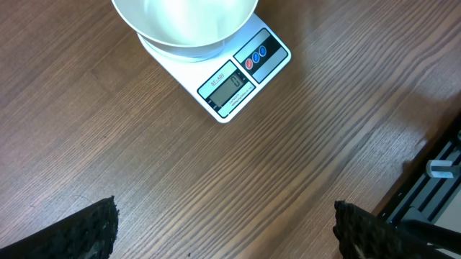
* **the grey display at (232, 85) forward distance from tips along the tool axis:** 25.3 cm
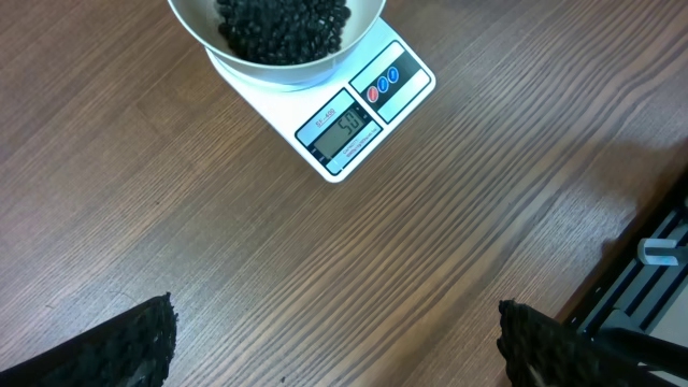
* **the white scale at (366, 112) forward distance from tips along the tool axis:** 26.3 cm
